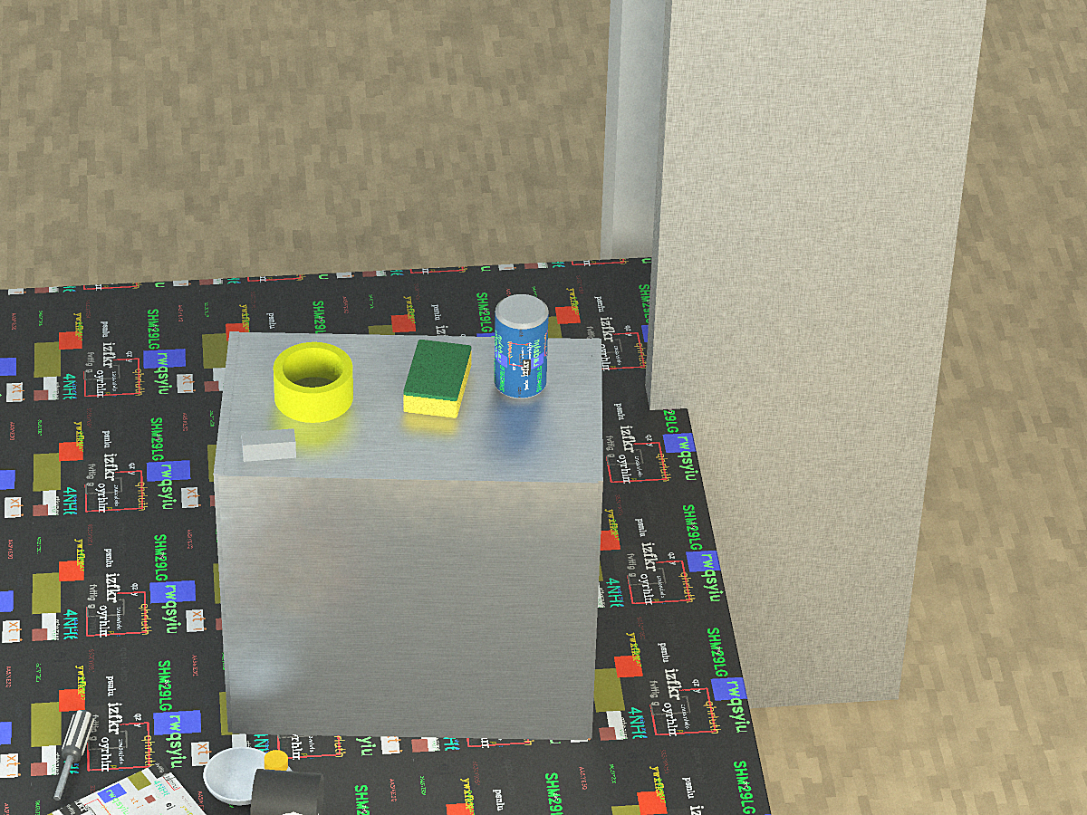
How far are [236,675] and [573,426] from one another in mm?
556

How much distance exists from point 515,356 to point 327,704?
546 millimetres

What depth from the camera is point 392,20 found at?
6.868 m

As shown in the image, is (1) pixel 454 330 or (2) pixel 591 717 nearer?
(2) pixel 591 717

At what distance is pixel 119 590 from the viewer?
185.83 inches

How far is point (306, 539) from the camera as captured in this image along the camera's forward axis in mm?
4294

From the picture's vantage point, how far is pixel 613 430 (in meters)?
4.989

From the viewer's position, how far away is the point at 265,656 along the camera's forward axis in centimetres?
443.0

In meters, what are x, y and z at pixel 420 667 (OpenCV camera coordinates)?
(-0.157, 0.333, 4.441)

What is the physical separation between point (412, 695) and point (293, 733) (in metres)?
0.172

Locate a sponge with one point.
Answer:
(437, 378)

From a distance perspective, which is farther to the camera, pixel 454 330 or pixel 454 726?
pixel 454 330

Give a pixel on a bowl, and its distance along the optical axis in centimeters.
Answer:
[233, 774], 446.4 centimeters

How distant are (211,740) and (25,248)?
199.2cm

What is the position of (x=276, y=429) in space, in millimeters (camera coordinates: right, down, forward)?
(-330, 27, 4291)

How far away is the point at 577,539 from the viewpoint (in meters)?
4.291

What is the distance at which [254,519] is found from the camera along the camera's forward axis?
4.272m

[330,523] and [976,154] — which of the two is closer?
[330,523]

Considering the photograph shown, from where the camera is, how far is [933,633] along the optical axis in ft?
18.376
